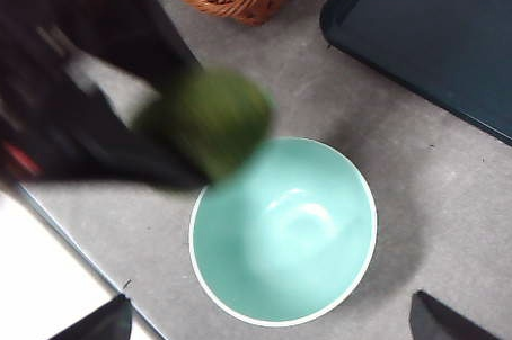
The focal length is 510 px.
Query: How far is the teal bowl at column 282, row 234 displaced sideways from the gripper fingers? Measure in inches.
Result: 0.3 in to the right
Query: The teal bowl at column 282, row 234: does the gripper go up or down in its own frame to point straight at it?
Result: down
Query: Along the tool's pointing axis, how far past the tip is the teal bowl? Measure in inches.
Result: 8.9 in
